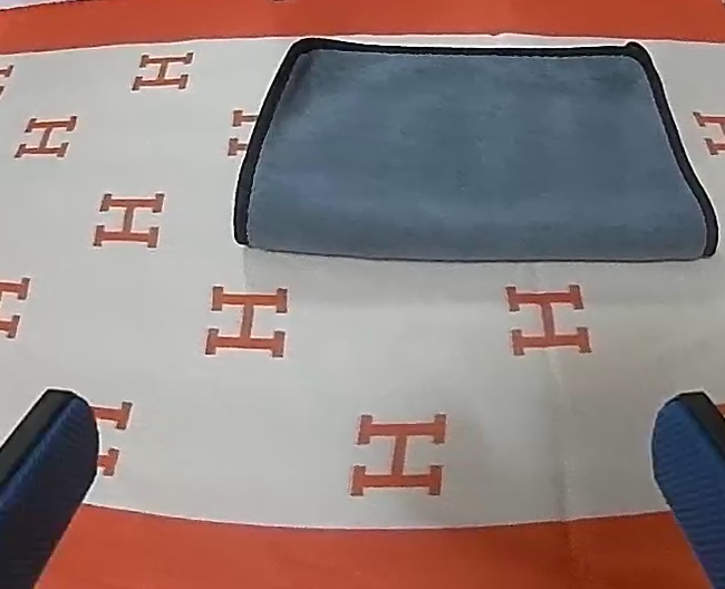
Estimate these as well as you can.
### Tell me if the point at x=552, y=194 is beyond 100 cm from the camera.
No.

### which is nearer, the point at x=591, y=404 or the point at x=711, y=549
The point at x=711, y=549.

### How far away from the viewer does the point at x=560, y=48 sit?
48.5 cm.

